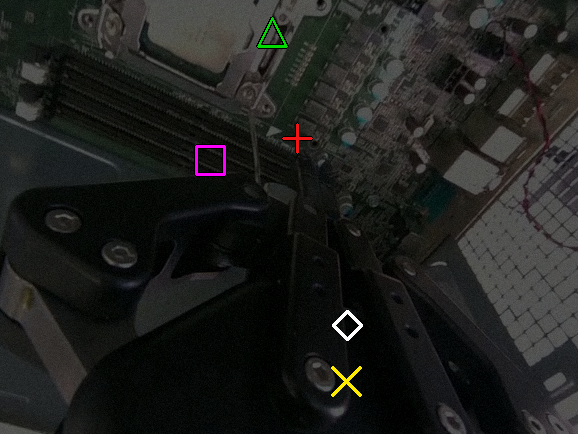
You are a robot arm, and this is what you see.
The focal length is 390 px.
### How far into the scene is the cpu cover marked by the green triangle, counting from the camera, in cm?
The cpu cover marked by the green triangle sits 17.8 cm from the camera.

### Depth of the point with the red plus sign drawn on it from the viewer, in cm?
From where the picture was taken, the point with the red plus sign drawn on it is about 21.4 cm away.

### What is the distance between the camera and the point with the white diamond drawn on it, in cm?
Along the camera's viewing axis, the point with the white diamond drawn on it is 8.8 cm out.

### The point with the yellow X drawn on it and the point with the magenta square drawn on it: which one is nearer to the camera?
Comparing the point with the yellow X drawn on it with the point with the magenta square drawn on it, the nearer to the camera is the point with the yellow X drawn on it.

